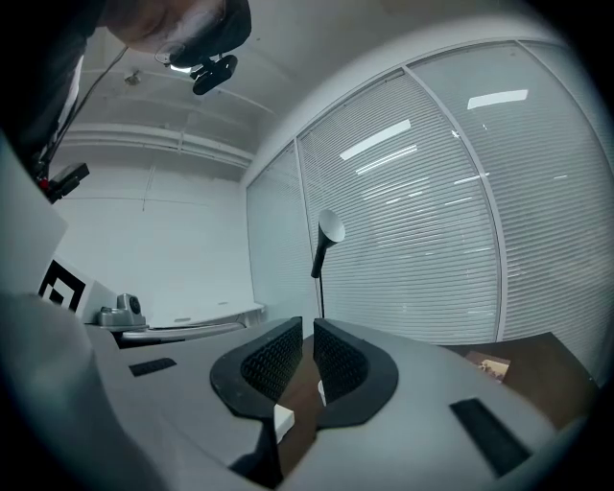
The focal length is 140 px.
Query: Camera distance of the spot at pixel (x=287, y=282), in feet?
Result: 4.1 feet.
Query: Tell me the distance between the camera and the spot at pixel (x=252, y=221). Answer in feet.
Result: 5.5 feet.
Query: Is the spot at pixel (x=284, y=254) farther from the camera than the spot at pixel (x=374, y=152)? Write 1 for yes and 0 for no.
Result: 1
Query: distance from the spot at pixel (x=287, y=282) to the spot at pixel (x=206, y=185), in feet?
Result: 5.5 feet.
